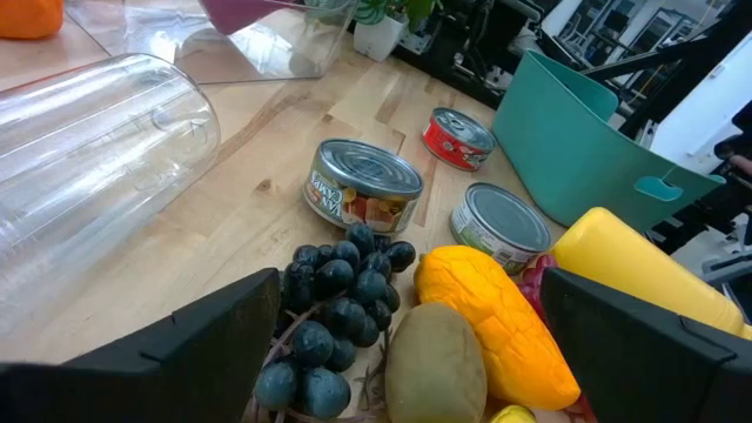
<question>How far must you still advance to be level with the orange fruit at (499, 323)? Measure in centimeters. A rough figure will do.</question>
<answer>8 centimeters more.</answer>
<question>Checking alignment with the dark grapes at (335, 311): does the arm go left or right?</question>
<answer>The answer is left.</answer>
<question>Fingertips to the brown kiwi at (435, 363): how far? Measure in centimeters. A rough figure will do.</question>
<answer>8 centimeters.</answer>
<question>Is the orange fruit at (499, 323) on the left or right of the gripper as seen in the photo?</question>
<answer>Looks like right.</answer>
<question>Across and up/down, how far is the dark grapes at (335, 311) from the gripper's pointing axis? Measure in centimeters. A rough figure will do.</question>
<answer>You'd move 3 centimeters left and 5 centimeters down.</answer>
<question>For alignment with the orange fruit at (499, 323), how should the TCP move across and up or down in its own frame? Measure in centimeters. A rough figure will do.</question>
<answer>You'd move 6 centimeters right and 7 centimeters down.</answer>
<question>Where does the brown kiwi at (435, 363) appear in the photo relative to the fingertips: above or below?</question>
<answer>In the photo, the brown kiwi at (435, 363) is below the fingertips.</answer>
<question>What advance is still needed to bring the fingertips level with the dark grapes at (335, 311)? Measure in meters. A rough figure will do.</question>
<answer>Around 0.06 meters to go.</answer>
